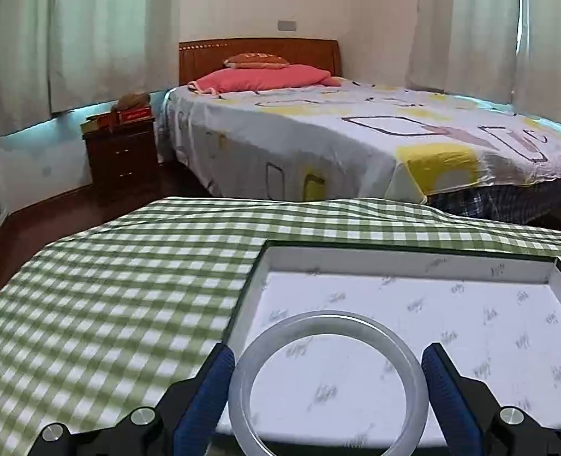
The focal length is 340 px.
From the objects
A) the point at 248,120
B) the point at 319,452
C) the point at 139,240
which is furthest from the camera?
the point at 248,120

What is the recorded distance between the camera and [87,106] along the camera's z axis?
1.889m

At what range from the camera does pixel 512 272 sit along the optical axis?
11.87 inches

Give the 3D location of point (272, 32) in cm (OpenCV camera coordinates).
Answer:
(-11.8, -159.2, 241.2)

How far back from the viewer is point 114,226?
0.511 m

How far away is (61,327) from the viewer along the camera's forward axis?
0.285 meters

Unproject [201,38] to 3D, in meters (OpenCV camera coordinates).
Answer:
(-0.625, -1.405, 2.169)

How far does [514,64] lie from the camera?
135.8cm

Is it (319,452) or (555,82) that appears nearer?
(319,452)

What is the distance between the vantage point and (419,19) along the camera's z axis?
5.800 feet

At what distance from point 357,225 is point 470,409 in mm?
374

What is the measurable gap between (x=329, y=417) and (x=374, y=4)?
111.16 inches

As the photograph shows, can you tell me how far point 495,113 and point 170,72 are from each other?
1.995 meters

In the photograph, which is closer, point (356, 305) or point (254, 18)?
point (356, 305)

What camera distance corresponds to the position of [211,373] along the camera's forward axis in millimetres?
90

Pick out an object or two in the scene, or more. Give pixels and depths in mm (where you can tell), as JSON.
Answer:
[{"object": "green checked tablecloth", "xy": [84, 306], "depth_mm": 315}, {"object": "pale white bangle", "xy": [243, 404]}, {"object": "bed", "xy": [357, 142], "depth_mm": 595}]

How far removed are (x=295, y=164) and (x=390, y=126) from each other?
0.782ft

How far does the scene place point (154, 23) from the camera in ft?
6.106
